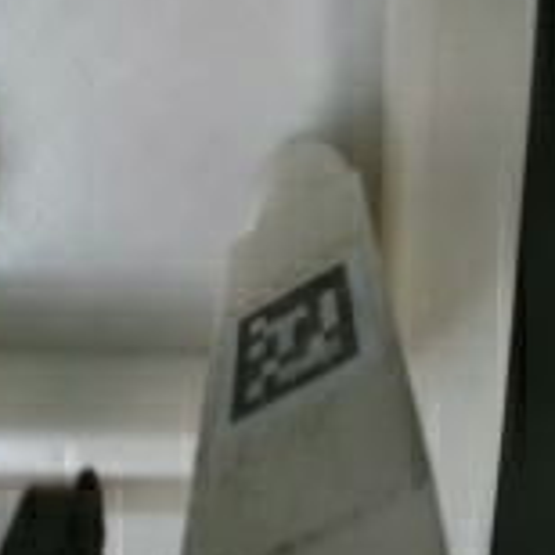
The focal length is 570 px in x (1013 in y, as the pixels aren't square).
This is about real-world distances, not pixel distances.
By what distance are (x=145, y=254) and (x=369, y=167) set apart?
0.203 feet

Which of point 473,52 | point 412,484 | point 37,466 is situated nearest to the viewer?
point 412,484

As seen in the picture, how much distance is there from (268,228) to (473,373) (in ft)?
0.174

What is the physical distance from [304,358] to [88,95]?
3.41 inches

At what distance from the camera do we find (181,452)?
0.456ft

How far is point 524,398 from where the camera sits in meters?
0.165

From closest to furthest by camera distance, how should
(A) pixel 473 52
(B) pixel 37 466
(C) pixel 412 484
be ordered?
1. (C) pixel 412 484
2. (A) pixel 473 52
3. (B) pixel 37 466

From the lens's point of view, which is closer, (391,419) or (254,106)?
(391,419)

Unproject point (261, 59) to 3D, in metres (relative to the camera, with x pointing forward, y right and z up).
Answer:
(0.145, -0.004, 0.032)

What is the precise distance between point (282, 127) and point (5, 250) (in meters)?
0.077

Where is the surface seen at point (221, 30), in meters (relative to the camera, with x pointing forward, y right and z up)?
(0.144, -0.014, 0.035)

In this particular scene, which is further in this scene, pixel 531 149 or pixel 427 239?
pixel 531 149

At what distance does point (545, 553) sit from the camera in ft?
0.575

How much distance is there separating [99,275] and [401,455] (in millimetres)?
111

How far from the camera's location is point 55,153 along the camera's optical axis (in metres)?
0.151

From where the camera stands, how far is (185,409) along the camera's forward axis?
0.145 m

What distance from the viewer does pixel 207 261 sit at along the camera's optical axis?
15.7 centimetres

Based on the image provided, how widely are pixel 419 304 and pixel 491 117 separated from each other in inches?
1.12

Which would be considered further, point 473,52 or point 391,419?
point 473,52

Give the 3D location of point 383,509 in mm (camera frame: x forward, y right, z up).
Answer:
(64, 12, -15)

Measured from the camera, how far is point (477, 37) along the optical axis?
0.384 feet

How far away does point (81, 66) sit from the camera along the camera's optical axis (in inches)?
5.77

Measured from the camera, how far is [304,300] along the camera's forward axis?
9.9 cm
